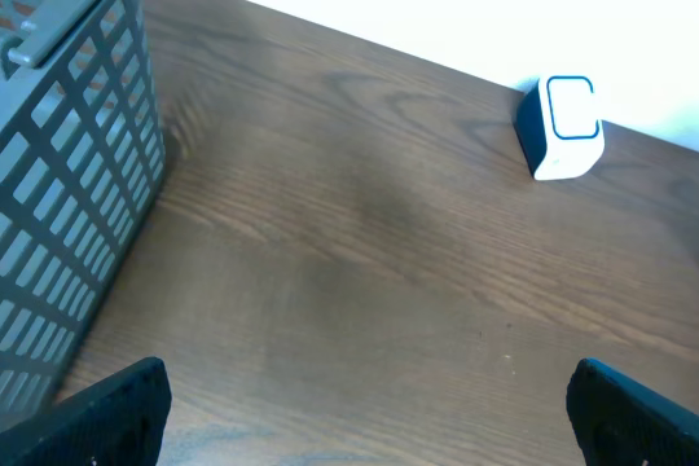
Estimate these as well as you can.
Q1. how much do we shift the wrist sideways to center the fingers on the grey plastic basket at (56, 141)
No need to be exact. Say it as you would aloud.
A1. one hundred seventy-seven millimetres left

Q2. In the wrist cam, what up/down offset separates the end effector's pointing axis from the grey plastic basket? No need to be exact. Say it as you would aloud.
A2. fourteen millimetres up

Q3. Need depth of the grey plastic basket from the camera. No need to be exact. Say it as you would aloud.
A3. two hundred thirty-eight millimetres

